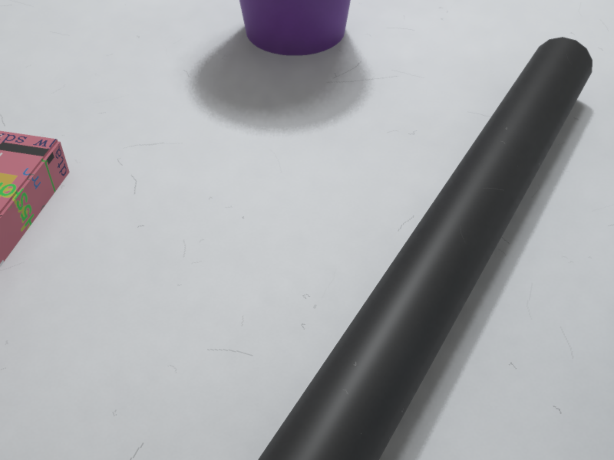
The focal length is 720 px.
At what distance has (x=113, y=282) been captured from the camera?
9.20 inches

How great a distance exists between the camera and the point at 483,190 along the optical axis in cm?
22.7

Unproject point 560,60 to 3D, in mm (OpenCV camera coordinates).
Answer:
(100, -67, 283)

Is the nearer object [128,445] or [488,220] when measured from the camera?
[128,445]

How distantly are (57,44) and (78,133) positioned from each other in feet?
0.247

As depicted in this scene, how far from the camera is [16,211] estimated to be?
0.797 ft

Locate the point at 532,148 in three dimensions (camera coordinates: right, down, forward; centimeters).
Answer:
(7.8, -2.8, 24.8)

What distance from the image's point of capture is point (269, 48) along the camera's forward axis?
1.101ft

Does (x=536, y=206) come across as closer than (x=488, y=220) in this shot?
No

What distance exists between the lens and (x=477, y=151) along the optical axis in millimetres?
245

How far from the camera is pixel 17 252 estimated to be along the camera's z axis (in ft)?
0.799

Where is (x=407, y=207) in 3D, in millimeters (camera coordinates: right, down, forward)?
(37, -8, 259)

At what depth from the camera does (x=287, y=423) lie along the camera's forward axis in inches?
6.81

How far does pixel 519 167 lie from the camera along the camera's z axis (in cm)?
24.0

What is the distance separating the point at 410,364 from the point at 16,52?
0.833 ft

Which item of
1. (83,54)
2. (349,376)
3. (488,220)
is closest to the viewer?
(349,376)

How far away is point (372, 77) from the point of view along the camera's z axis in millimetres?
321

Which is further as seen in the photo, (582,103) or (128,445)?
(582,103)

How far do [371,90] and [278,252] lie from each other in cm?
10.6

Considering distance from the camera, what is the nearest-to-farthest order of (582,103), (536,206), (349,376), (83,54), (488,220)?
(349,376) → (488,220) → (536,206) → (582,103) → (83,54)

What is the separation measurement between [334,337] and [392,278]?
1.13 inches

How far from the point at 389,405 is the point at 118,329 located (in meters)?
0.090
